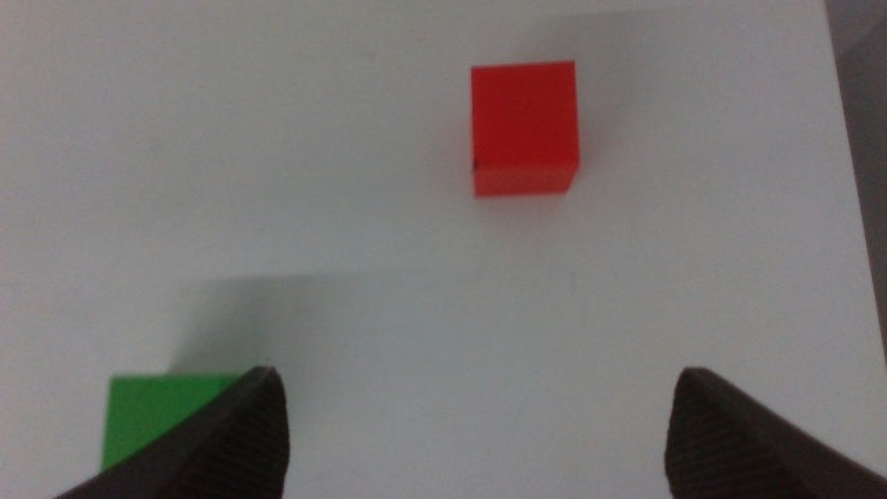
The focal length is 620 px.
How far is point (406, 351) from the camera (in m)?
0.321
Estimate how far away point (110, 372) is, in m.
0.328
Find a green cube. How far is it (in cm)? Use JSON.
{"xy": [157, 417], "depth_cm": 27.0}
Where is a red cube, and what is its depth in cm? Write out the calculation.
Position in the image: (525, 128)
Edge pixels: (522, 63), (528, 195)
Size in pixels = sqrt((528 - 522)^2 + (195 - 63)^2) = 132 px
Actual size ≈ 6.6 cm
Distance from the camera = focal length * actual size / size in pixels = 620 * 6.6 / 132 = 31.0 cm
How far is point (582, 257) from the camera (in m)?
0.324
